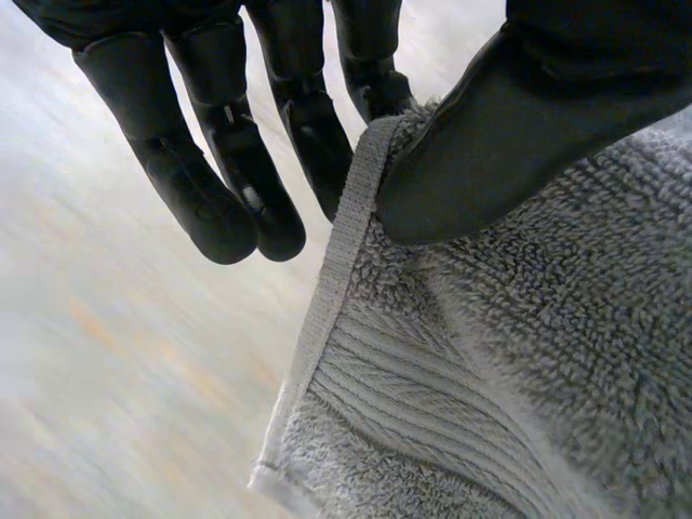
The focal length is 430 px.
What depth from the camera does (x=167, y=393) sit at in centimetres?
49.3

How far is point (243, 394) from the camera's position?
0.496m

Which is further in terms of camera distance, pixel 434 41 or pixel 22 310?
pixel 434 41

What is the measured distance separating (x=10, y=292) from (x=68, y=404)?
0.164 meters

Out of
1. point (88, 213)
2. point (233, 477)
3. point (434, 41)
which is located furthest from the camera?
point (434, 41)

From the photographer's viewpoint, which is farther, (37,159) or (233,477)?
(37,159)

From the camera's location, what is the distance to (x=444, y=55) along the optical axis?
648mm

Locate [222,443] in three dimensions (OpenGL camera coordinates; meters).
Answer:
(-0.142, -0.205, -0.480)

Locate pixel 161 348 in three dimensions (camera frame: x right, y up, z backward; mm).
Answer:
(-223, -103, -508)

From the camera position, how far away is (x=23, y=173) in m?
0.568

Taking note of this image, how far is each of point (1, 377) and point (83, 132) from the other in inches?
13.11

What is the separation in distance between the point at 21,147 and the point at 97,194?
0.135 metres

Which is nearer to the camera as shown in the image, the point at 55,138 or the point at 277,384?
the point at 277,384

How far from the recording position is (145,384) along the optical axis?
0.495m

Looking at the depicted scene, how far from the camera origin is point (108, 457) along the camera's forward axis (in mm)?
470

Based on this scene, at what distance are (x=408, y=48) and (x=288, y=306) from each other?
43.7cm

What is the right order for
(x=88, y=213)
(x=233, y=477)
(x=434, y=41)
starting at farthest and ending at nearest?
(x=434, y=41), (x=88, y=213), (x=233, y=477)

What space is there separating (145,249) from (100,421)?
0.688ft

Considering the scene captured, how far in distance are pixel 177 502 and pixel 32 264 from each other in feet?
1.130

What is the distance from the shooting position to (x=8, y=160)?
573 mm

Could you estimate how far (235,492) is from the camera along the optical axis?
0.466m

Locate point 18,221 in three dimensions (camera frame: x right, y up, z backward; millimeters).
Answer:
(-429, 55, -549)

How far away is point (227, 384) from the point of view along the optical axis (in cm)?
49.8
